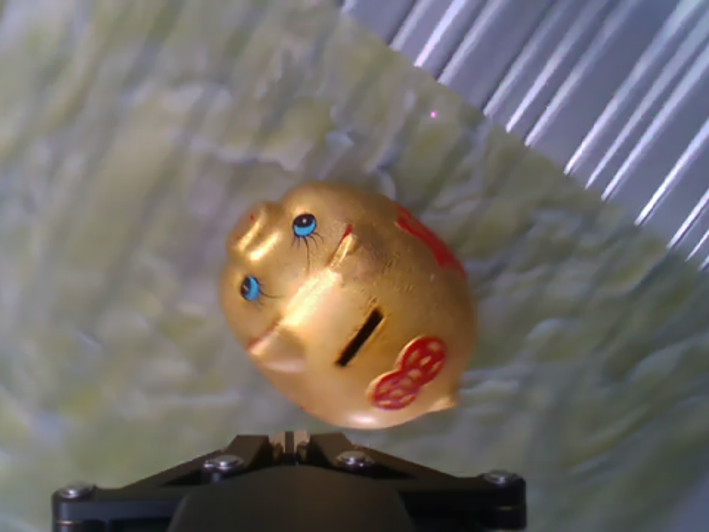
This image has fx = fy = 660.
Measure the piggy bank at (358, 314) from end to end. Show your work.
Physical size: about 15.9 cm
Opposite edges: (251, 207), (451, 407)
Size in pixels = sqrt((451 - 251)^2 + (407 - 207)^2) = 283 px
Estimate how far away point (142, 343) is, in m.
0.442
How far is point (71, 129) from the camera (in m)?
0.381
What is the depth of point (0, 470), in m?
0.454
